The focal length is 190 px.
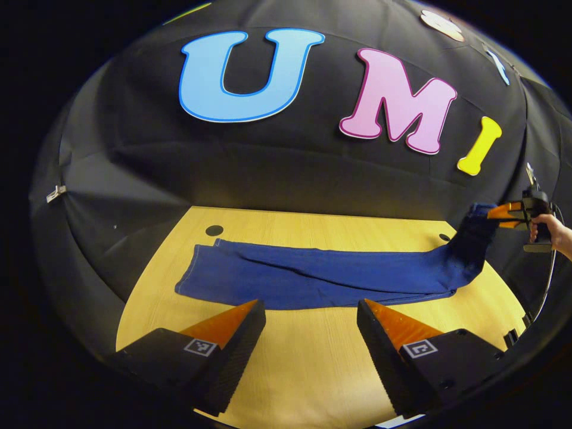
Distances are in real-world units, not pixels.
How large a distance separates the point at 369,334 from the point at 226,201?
59.5 cm

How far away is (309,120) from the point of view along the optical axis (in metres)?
0.386

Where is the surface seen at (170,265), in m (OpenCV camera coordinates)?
(-0.292, 0.137, 0.400)

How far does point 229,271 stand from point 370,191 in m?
0.473

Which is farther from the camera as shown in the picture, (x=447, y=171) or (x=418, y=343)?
(x=447, y=171)

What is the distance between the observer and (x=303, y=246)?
0.508 metres

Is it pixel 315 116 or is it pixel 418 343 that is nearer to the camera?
pixel 418 343

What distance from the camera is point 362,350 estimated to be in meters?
0.239

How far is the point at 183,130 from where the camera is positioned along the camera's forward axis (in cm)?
38.4

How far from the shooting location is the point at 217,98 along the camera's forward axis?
0.330 meters

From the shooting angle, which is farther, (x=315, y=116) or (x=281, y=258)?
(x=281, y=258)

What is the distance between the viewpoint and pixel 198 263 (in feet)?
1.372

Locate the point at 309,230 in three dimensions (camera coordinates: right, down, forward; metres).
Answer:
(0.070, 0.056, 0.574)

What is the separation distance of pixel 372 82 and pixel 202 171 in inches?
19.79

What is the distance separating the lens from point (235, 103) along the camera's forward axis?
34.5 cm

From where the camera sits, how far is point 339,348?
249mm

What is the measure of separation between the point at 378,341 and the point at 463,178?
0.783 meters
